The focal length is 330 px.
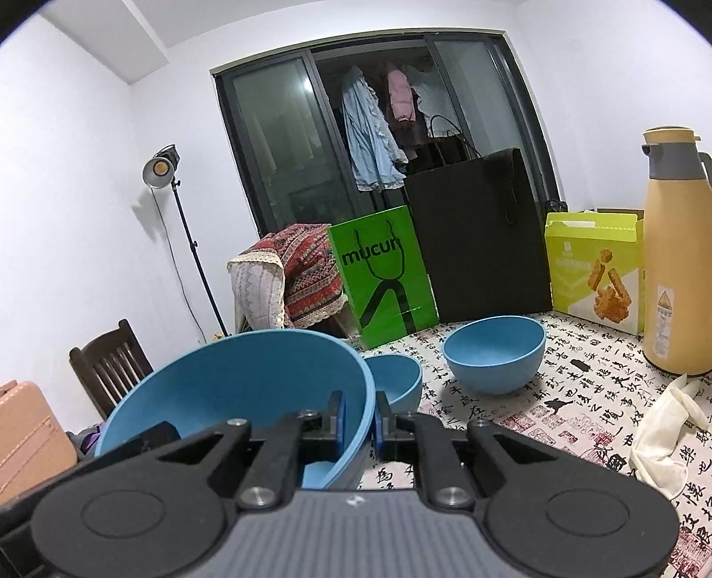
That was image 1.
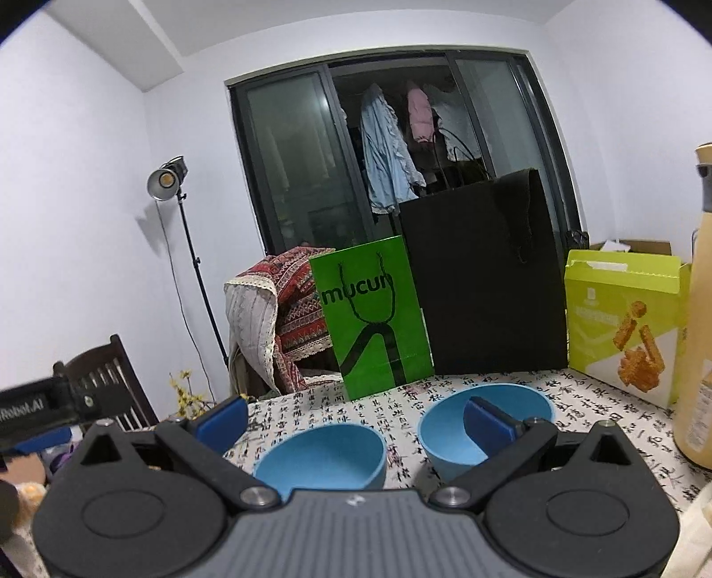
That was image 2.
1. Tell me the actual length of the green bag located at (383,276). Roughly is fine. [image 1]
28 cm
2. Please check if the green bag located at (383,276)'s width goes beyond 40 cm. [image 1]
nope
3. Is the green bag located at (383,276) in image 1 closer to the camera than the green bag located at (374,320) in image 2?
nope
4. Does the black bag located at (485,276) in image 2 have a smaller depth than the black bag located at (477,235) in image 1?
yep
